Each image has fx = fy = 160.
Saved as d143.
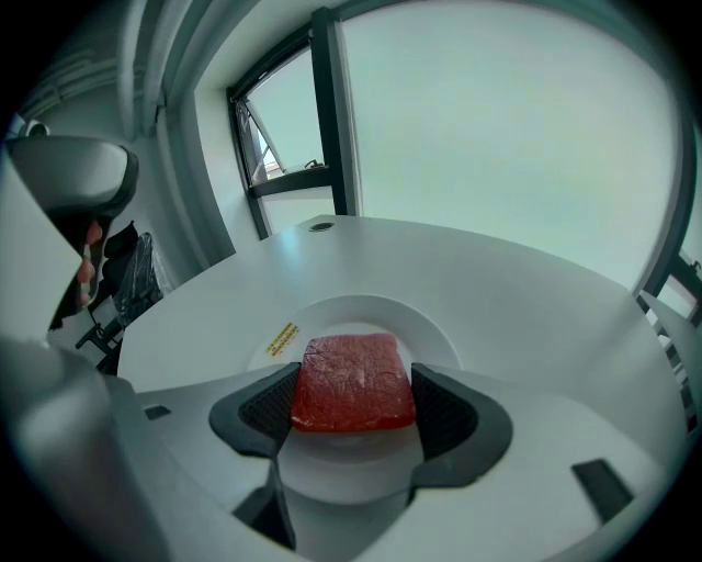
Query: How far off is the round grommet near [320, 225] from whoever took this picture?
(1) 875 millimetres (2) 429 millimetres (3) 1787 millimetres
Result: (2)
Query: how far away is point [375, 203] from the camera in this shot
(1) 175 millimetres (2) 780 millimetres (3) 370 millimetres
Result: (2)
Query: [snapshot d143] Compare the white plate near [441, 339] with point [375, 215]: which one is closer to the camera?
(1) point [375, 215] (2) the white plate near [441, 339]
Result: (2)
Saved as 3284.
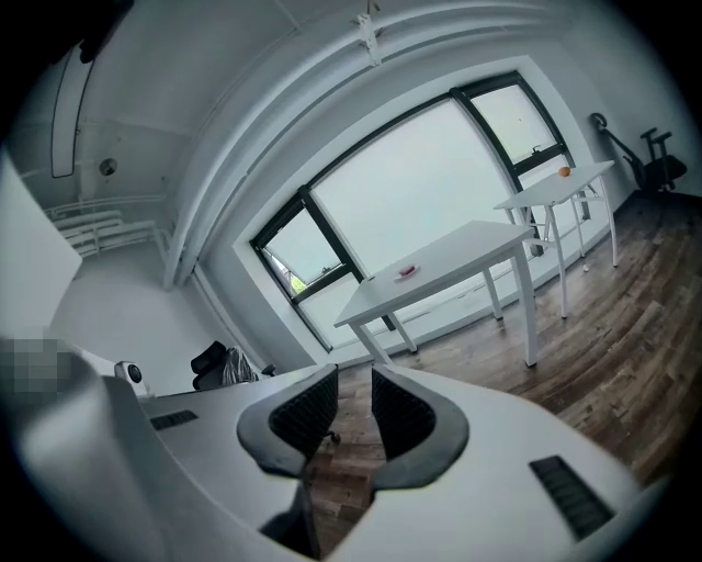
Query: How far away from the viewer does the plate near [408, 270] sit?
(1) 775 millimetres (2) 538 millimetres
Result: (1)
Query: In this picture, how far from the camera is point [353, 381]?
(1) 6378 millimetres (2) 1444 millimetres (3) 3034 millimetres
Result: (2)
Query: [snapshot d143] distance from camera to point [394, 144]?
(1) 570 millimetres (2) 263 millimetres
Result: (1)
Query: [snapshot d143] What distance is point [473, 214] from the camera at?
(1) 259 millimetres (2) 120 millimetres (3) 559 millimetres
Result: (3)
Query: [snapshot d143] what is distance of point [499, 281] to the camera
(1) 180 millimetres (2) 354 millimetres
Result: (1)
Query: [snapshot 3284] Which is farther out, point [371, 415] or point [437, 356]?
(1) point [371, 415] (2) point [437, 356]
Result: (2)
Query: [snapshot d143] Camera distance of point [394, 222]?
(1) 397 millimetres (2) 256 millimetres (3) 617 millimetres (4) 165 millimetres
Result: (1)
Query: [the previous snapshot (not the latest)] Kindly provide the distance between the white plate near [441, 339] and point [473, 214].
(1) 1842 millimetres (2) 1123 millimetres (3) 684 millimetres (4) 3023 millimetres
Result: (3)
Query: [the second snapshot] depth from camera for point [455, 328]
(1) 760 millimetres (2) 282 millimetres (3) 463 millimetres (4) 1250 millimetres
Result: (4)
